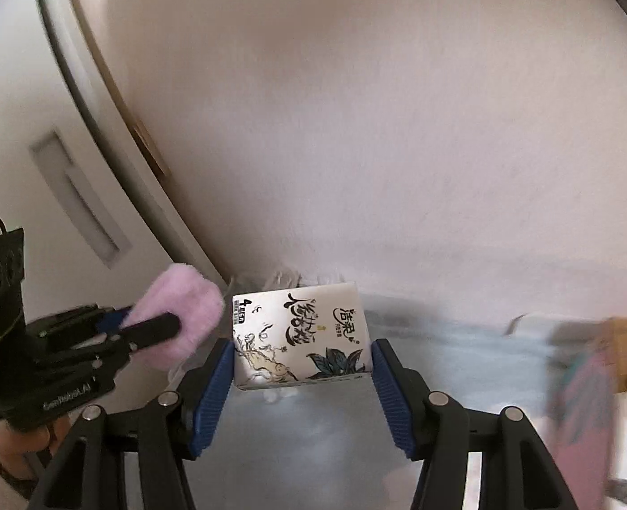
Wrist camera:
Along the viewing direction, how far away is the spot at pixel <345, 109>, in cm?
21.3 cm

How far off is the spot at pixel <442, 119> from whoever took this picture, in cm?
18.2 cm

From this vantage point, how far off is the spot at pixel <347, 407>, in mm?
265 mm

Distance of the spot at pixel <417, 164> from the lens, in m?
0.219 m

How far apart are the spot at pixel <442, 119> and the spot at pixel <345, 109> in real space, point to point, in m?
0.081 m

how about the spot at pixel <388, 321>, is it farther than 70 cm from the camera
No

